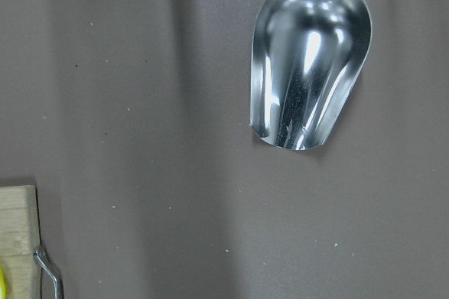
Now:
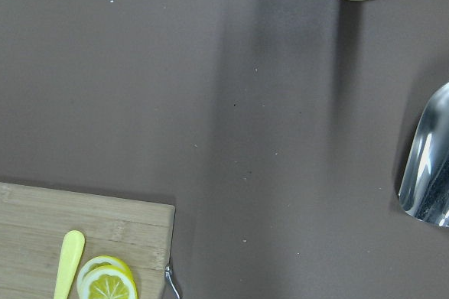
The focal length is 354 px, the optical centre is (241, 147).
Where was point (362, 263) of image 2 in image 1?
[235, 204]
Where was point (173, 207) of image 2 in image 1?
[29, 186]
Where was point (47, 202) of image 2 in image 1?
out of view
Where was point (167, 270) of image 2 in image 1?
[35, 253]
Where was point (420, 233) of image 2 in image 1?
[287, 162]
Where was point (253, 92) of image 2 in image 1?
[93, 49]
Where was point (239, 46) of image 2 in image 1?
[68, 1]
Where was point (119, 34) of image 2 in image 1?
out of view
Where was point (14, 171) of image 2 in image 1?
out of view
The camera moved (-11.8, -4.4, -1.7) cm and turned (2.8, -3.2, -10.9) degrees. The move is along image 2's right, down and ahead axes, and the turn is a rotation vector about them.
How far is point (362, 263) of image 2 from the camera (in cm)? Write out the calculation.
In image 1: (235, 204)
Lens distortion: small
Without the rotation = (235, 204) rotated by (-2.8, 3.2, 10.9) degrees = (242, 221)
Disparity in x = 242 - 362 = -120 px
Pixels from centre = 242 - 241 = 1 px
Depth = (focal length * move right - pixels from centre * move ahead) / disparity = (354 * (-11.8) - 1 * (-1.7)) / (-120) = (-4177.2 - (-1.7)) / (-120) = -4175.5 / (-120) = 34.8 cm
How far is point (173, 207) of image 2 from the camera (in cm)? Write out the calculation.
In image 1: (29, 186)
Lens distortion: small
Without the rotation = (29, 186) rotated by (-2.8, 3.2, 10.9) degrees = (49, 164)
Disparity in x = 49 - 173 = -124 px
Pixels from centre = 49 - 241 = -192 px
Depth = (focal length * move right - pixels from centre * move ahead) / disparity = (354 * (-11.8) - (-192) * (-1.7)) / (-124) = (-4177.2 - 326.4) / (-124) = -4503.6 / (-124) = 36.3 cm
